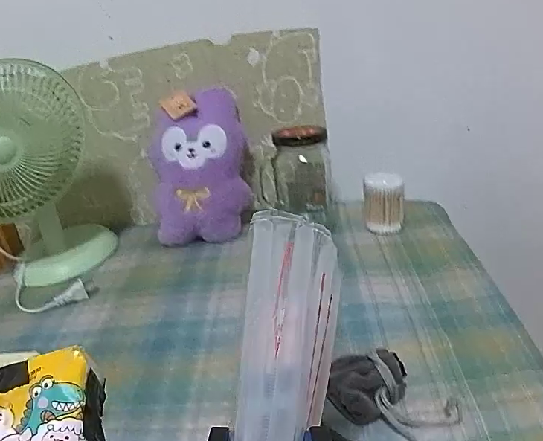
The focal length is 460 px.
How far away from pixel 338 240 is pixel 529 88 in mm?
418

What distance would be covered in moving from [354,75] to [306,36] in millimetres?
90

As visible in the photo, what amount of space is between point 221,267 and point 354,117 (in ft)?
1.005

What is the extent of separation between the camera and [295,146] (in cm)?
57.5

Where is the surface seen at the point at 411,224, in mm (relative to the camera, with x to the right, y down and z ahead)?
(198, 0, 633)

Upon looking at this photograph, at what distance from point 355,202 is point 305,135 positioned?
18.7cm

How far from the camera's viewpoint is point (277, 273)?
0.140 meters

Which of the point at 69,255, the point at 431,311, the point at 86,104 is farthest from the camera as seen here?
the point at 86,104

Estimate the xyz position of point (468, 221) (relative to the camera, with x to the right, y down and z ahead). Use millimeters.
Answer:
(332, -11, 732)

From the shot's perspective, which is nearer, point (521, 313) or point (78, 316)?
point (78, 316)

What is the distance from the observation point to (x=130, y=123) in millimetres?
688

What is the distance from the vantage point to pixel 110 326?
1.555ft

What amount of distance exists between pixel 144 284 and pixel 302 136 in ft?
0.882

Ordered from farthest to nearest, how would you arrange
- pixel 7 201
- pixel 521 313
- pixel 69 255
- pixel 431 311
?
1. pixel 521 313
2. pixel 69 255
3. pixel 7 201
4. pixel 431 311

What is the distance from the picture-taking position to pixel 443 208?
724mm

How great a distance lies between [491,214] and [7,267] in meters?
0.822

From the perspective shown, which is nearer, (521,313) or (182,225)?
(182,225)

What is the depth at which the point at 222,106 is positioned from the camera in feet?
2.116

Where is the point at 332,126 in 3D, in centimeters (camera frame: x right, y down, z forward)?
(9.1, -14.6, 68.5)

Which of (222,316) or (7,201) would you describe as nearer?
(222,316)

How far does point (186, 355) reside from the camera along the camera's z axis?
409mm

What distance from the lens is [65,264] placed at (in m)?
0.610

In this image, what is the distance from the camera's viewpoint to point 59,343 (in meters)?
0.452
